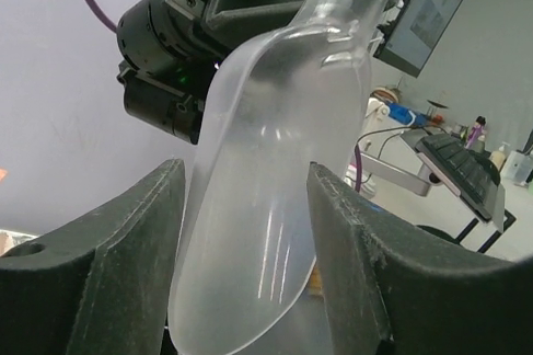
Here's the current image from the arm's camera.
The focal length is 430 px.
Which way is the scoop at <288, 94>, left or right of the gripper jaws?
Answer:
right
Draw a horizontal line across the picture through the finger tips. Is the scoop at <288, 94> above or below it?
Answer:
above
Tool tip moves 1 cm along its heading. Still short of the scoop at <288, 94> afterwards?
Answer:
yes
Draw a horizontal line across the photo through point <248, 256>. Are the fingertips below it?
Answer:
no
